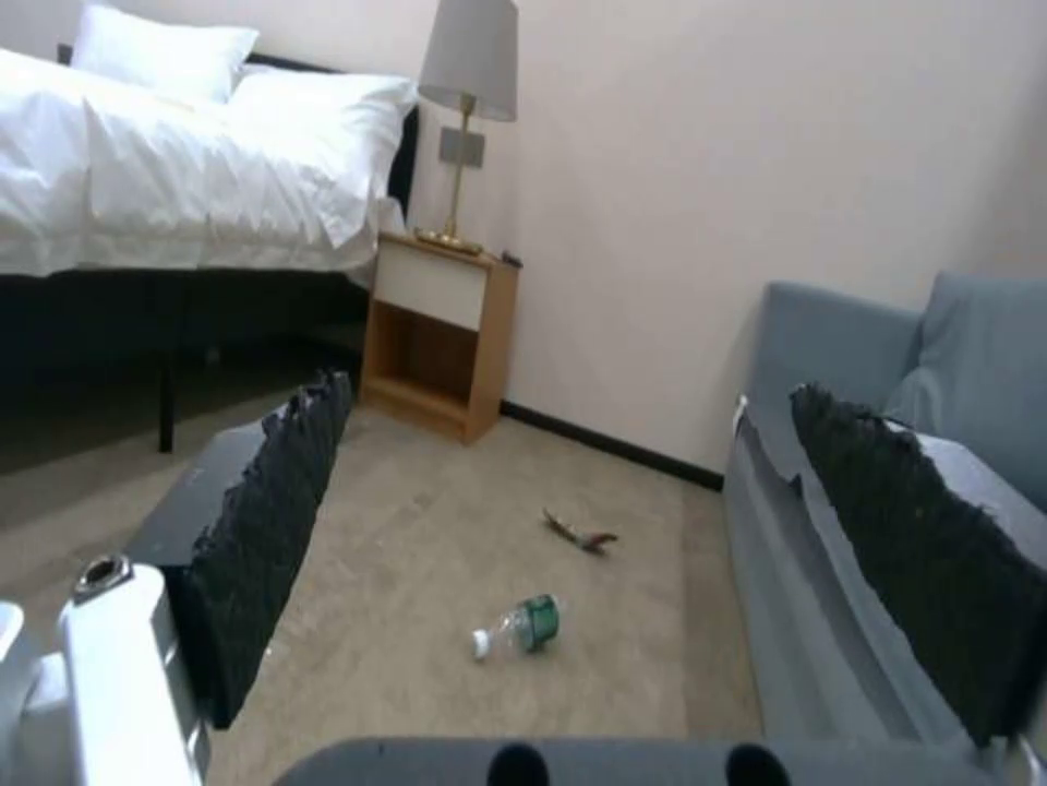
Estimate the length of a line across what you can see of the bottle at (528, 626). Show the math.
Physical size ≈ 15.3 cm
Edge pixels: (476, 658), (558, 609)
Size in the image = √((558 − 476)² + (658 − 609)²) = 96 px
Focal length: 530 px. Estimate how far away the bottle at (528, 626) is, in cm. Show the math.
Distance = focal length × physical size ÷ size in the image = 530 × 15.3 ÷ 96 = 84.5 cm
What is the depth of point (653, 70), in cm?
178.5
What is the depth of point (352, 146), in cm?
176.6
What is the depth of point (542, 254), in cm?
194.9
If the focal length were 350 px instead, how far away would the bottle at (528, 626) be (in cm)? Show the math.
Distance = focal length × physical size ÷ size in the image = 350 × 15.3 ÷ 96 = 55.8 cm
